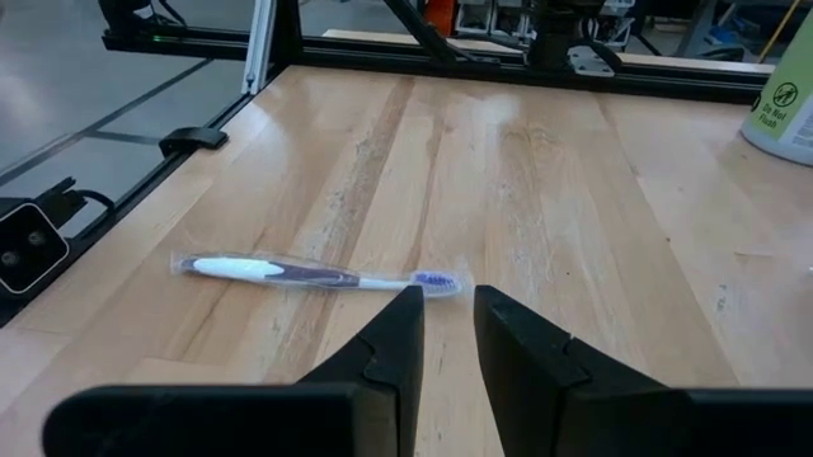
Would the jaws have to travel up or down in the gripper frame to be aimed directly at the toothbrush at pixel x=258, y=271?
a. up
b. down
b
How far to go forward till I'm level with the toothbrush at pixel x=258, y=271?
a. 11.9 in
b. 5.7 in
b
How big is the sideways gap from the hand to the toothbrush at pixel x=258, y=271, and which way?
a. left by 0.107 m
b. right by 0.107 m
a
